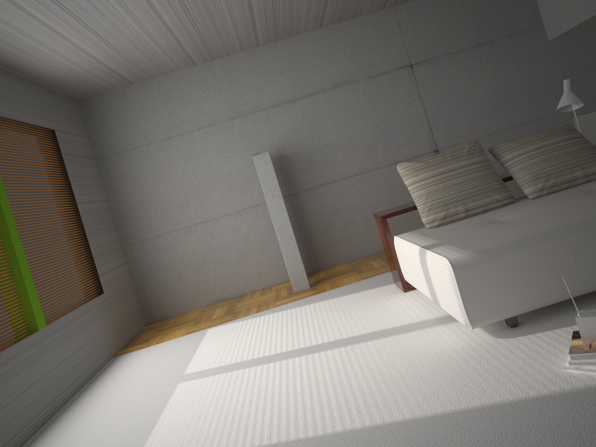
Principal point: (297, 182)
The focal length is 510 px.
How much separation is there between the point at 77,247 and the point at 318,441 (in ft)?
13.6

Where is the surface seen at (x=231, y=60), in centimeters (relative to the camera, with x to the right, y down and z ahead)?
(-90, -165, 697)

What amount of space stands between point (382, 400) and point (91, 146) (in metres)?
5.50

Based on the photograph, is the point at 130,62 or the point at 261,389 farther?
the point at 130,62

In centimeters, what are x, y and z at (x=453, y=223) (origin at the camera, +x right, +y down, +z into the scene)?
(129, 34, 425)

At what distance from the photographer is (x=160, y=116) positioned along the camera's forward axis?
273 inches

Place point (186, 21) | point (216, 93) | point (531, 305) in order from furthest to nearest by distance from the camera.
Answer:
point (216, 93), point (186, 21), point (531, 305)

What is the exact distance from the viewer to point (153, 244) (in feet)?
22.7

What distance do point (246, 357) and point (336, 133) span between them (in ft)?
12.0

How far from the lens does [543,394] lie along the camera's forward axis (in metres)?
2.26

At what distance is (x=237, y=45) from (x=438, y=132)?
294 cm

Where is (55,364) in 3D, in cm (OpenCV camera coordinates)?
(-207, 155, 438)

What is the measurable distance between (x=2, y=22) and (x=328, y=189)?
166 inches

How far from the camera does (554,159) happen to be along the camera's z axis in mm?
4290

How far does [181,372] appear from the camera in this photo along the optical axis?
4.25 metres

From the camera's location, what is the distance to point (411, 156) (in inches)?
276

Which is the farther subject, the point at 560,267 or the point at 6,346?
the point at 6,346

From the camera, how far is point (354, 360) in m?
3.34

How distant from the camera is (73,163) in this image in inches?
240

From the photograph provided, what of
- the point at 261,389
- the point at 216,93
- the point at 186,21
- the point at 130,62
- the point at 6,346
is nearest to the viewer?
the point at 261,389

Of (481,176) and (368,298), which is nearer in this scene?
(481,176)

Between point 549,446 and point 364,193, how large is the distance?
16.9ft

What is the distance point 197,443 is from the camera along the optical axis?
283 cm
